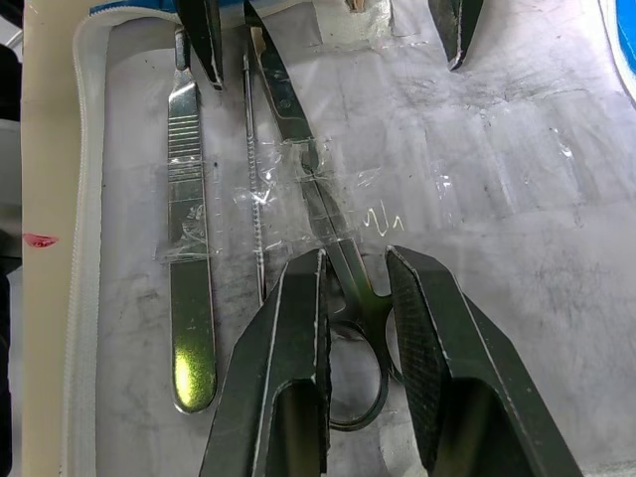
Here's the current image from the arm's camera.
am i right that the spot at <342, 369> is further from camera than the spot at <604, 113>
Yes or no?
no
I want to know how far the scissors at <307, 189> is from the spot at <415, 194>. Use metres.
about 0.031 meters
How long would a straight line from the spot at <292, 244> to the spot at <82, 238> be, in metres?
about 0.058 meters
